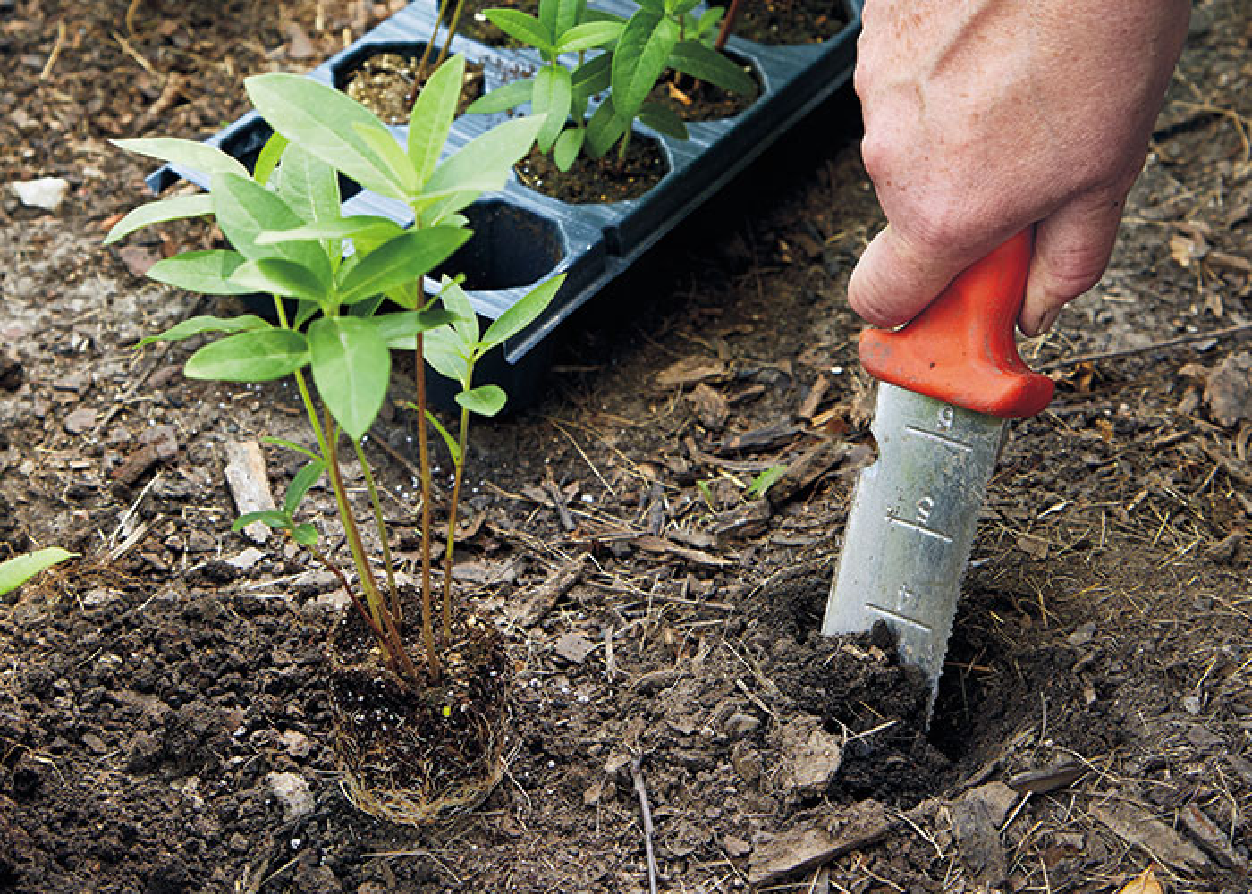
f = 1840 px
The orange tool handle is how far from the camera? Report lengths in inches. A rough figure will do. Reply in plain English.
Roughly 20 inches.

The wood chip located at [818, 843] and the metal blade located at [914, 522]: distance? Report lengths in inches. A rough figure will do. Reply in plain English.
Somewhere around 4 inches.

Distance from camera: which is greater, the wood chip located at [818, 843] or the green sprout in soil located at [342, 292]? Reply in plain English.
The wood chip is more distant.

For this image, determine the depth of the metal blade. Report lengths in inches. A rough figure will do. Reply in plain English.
Estimated at 21 inches.

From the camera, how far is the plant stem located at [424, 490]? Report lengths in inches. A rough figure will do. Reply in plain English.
The depth is 19 inches.

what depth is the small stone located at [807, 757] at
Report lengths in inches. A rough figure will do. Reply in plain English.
20 inches or so.

